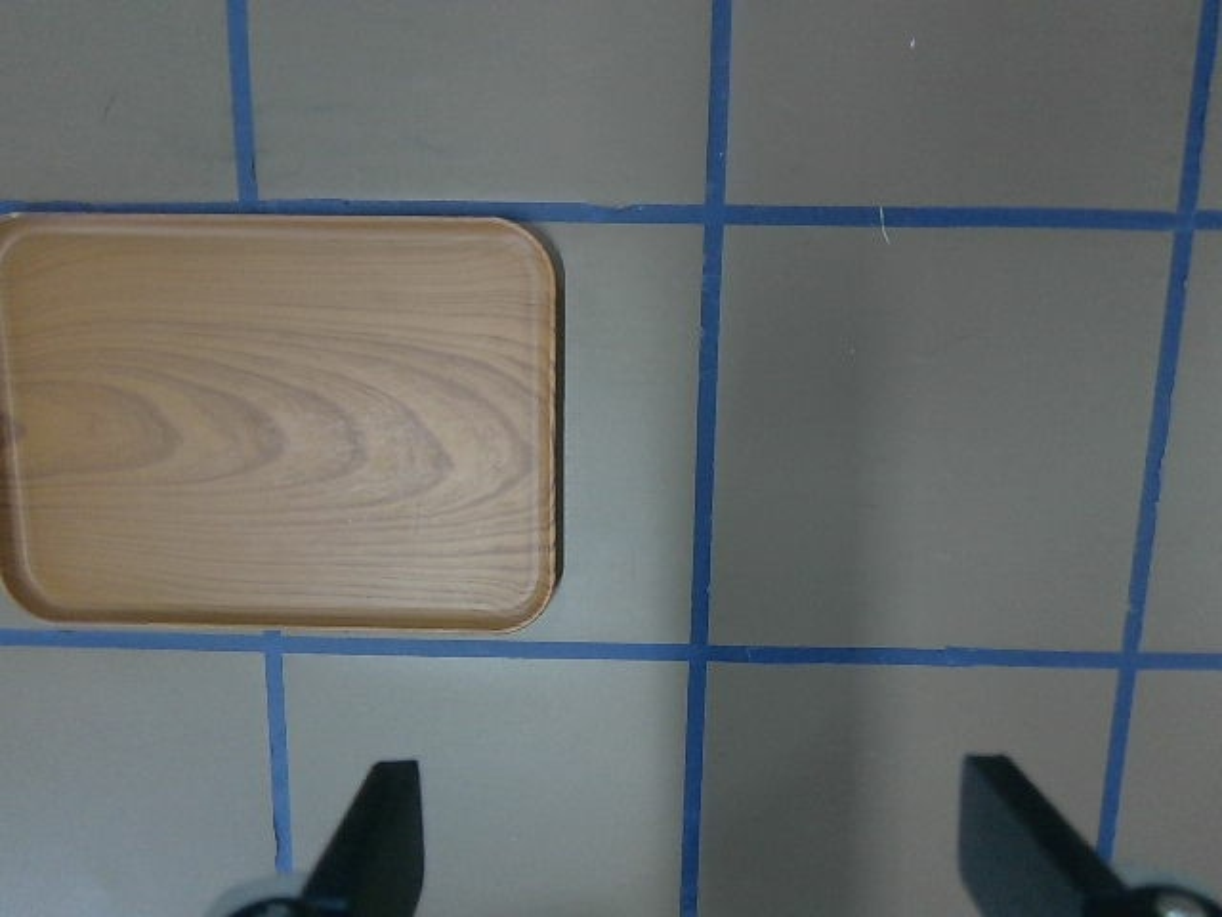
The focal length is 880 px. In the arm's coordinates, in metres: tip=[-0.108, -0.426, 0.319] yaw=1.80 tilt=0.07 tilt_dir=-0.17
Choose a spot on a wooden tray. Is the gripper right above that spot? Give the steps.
Wooden tray: pixel (273, 419)
Going straight down, the gripper lands at: (655, 466)
Gap right in the image: about -0.207 m
Gap up in the image: about 0.027 m
Image right, in the arm's axes = (cos(yaw), sin(yaw)) = (cos(1.80), sin(1.80)) = (-0.227, 0.974)
Image up, in the arm's axes = (-sin(yaw), cos(yaw)) = (-0.974, -0.227)
Move = gap right * image right + gap up * image up = -0.207 * (-0.227, 0.974) + 0.027 * (-0.974, -0.227) = (0.021, -0.208) m
Goal = tip + move = (-0.108, -0.426) + (0.021, -0.208) = (-0.087, -0.634) m
Distance to move = sqrt(0.021^2 + (-0.208)^2) = 0.209 m
Lined up (within 0.02 m)? 0.209 >= 0.02, so no
